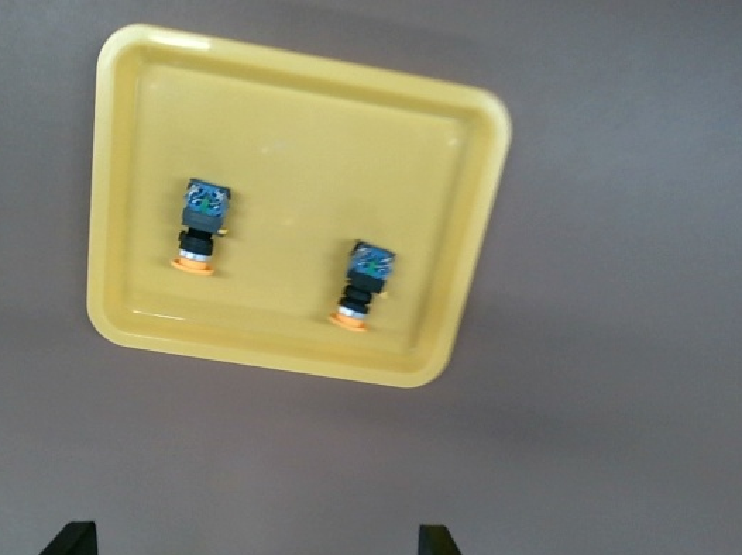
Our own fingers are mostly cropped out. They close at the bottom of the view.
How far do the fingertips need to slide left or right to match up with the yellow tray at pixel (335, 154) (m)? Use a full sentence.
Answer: In the left-right direction, the yellow tray at pixel (335, 154) is displaced from the claw by 0.044 m to the right.
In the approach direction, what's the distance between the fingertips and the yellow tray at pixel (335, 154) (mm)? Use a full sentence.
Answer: The forward distance from the fingertips along the tool axis to the yellow tray at pixel (335, 154) is 328 mm.
